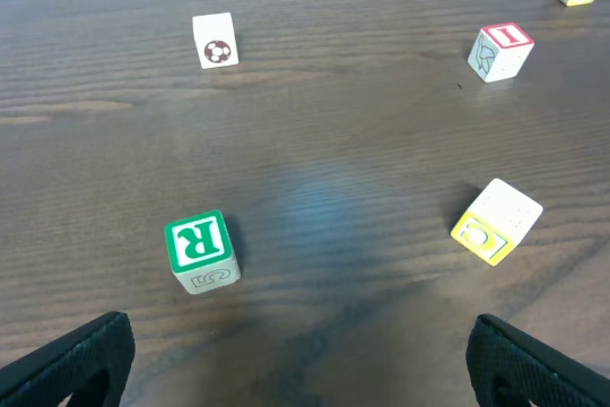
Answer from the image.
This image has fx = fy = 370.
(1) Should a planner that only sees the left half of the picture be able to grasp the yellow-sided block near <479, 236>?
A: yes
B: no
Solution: B
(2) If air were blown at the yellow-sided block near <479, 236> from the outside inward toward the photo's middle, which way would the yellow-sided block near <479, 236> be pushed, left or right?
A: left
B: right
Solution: A
